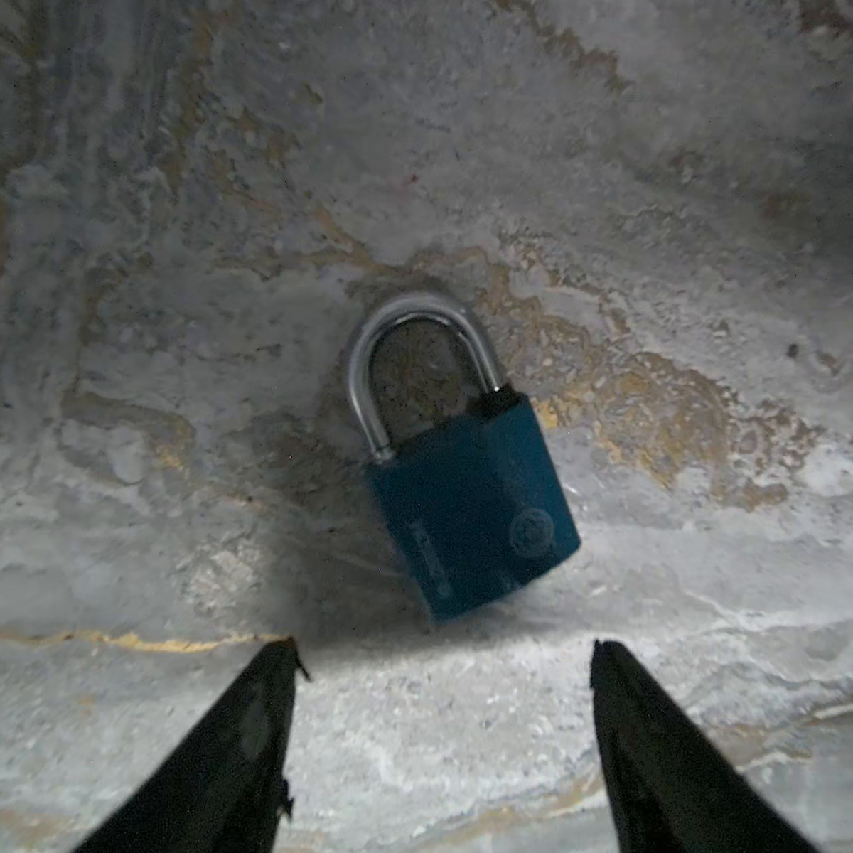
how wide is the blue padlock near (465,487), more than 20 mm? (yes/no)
Yes.
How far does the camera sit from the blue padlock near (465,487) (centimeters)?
I'd estimate 9.6 cm.
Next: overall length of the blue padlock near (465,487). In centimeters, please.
6.3 cm end to end.
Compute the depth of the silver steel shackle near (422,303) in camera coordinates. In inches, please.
4.0 in from the camera.
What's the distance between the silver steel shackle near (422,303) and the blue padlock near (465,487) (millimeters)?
That's roughly 37 mm.
